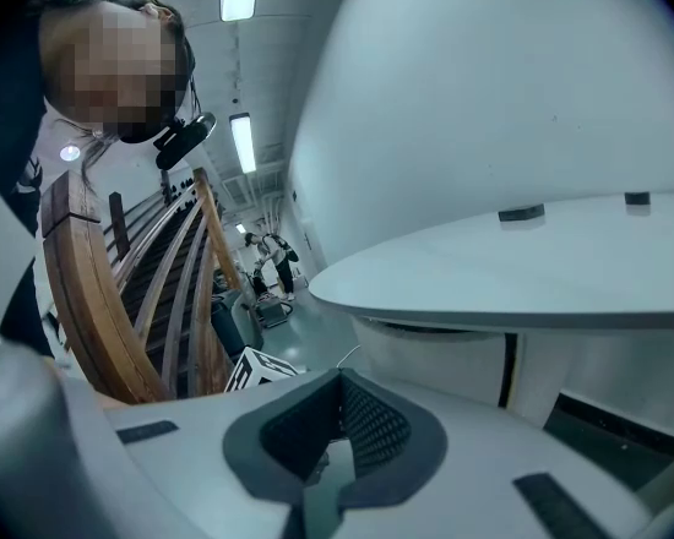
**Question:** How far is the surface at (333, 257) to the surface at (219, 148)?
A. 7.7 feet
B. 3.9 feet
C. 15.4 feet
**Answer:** A.

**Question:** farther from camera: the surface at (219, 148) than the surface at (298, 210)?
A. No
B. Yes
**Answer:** A.

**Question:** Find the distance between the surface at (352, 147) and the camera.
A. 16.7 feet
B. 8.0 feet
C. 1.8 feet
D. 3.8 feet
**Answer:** D.

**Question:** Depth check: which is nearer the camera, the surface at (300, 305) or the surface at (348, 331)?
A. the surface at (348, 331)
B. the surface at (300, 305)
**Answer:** A.

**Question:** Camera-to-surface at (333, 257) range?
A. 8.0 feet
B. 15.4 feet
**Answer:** A.

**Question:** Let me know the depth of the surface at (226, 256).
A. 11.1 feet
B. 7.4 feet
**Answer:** B.

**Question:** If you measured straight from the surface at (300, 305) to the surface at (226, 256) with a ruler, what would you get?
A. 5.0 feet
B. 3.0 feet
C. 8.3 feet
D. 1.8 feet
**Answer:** A.

